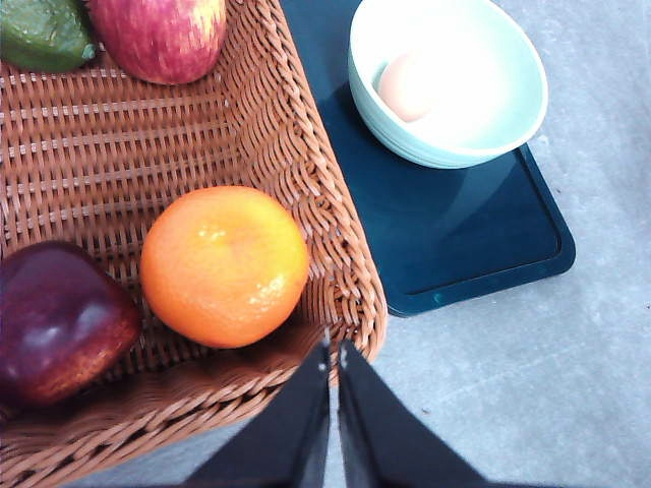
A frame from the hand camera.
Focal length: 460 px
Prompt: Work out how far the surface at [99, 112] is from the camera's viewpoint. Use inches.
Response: 10.6 in.

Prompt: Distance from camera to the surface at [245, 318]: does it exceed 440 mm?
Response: No.

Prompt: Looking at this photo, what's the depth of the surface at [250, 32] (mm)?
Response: Close to 275 mm.

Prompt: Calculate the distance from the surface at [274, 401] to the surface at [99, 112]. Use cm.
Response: roughly 24.1 cm

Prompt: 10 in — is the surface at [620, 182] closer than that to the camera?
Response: No.

